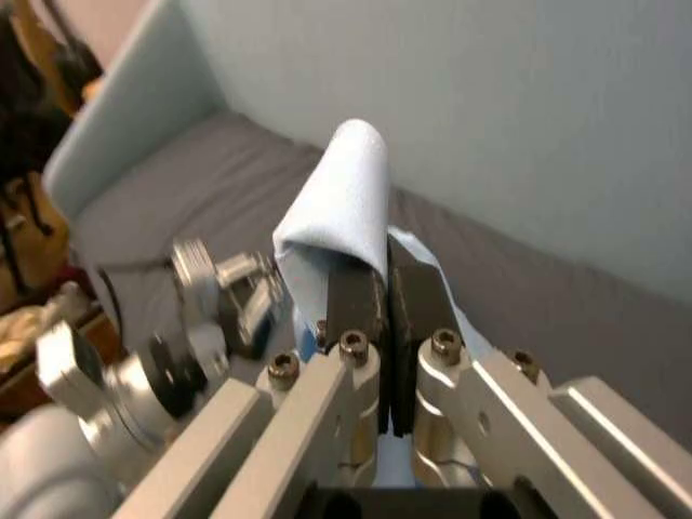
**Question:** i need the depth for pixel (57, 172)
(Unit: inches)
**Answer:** 42.5

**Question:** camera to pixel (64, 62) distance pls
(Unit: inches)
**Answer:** 109.4

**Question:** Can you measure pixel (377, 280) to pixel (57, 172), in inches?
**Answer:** 51.9

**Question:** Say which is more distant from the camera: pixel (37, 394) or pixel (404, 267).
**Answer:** pixel (37, 394)

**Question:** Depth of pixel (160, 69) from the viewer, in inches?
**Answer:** 47.9

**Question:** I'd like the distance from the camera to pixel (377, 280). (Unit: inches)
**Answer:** 4.8

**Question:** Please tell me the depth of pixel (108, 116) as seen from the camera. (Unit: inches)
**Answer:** 44.9

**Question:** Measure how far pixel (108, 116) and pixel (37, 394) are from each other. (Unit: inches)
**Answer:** 27.9

